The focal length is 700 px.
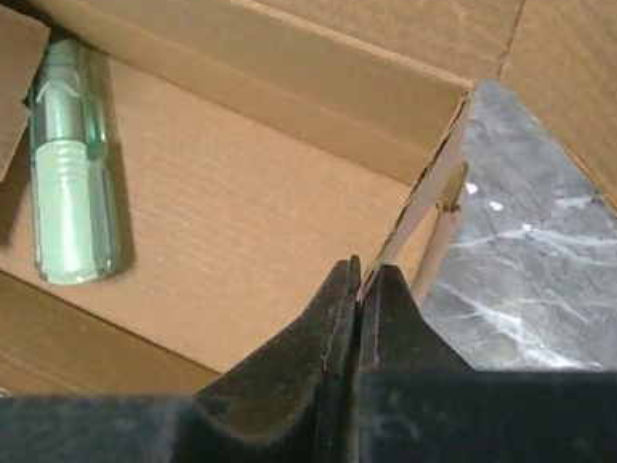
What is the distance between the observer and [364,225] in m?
0.244

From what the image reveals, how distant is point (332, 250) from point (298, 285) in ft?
0.057

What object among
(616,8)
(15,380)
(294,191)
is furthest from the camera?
(294,191)

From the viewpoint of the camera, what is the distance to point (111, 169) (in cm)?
25.6

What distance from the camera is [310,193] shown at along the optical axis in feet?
0.808

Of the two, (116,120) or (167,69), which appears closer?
(167,69)

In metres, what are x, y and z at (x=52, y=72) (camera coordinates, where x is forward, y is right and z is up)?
(0.246, -0.086, 0.054)

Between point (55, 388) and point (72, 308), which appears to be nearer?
point (55, 388)

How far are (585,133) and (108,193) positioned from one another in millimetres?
196

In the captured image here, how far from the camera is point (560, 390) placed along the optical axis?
0.108ft

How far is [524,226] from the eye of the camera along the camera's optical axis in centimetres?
24.3

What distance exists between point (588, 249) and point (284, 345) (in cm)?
17.7

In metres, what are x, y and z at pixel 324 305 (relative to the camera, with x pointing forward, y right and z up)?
(0.115, 0.003, -0.012)

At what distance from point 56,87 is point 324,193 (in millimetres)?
97

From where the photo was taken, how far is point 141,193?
25.5cm

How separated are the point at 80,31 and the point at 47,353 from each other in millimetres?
106

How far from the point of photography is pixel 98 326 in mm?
257

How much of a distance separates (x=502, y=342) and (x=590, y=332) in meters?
0.032

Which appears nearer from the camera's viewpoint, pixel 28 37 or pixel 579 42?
pixel 579 42

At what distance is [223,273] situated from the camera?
0.253 metres

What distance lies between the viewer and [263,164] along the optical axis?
0.248 metres

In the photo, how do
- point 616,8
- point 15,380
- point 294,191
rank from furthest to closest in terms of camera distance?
1. point 294,191
2. point 15,380
3. point 616,8

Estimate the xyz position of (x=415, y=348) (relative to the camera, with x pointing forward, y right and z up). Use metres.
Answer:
(0.093, 0.015, -0.016)
